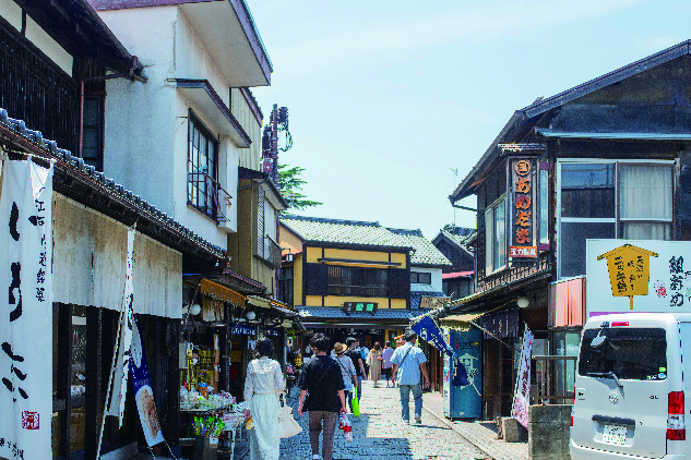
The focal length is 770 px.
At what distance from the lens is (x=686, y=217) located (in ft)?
48.9

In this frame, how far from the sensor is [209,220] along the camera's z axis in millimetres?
16901

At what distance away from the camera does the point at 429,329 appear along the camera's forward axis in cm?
1809

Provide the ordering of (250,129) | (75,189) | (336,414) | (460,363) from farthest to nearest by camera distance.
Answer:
1. (250,129)
2. (460,363)
3. (336,414)
4. (75,189)

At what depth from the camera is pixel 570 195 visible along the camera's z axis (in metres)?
14.8

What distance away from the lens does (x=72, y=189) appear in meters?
7.25

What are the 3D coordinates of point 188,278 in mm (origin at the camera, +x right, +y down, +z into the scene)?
(-2809, 871, 13850)

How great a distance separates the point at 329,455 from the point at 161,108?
714cm

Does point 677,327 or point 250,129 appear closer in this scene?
point 677,327

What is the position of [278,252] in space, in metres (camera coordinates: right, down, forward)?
(-2.28, 0.77, 26.51)

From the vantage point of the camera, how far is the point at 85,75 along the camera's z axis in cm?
1348

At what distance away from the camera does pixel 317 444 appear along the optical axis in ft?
37.1

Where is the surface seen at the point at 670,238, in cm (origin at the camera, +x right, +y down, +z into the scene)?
(632, 16, 1488)

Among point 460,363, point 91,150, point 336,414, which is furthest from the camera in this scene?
point 460,363

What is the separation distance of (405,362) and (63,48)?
10193 millimetres

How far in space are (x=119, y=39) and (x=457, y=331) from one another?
1029 cm

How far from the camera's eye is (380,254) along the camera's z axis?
159 feet

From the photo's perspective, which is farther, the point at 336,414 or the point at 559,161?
the point at 559,161

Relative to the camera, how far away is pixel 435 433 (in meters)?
16.6

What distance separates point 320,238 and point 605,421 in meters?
37.9

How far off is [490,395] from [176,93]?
34.9 ft

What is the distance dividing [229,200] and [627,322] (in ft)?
36.5

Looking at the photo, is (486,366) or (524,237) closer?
(524,237)
